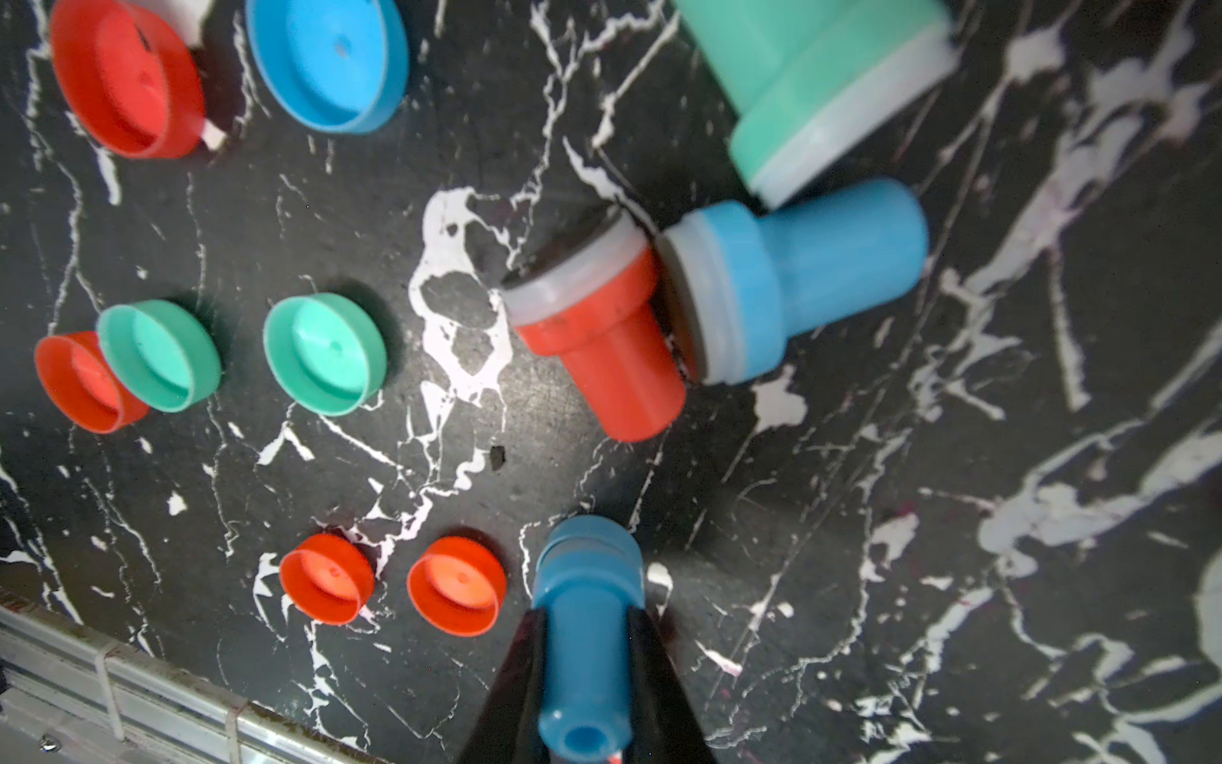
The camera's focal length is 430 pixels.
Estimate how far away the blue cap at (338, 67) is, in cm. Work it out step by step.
Real span ≈ 2.7 cm
Edges: (258, 67), (409, 67)
Span in the image = 409 − 258 = 151 px
Distance = focal length × real span / span in the image = 430 × 2.7 / 151 = 7.7 cm
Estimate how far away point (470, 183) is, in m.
0.085
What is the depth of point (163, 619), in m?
0.163
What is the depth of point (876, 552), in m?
0.096
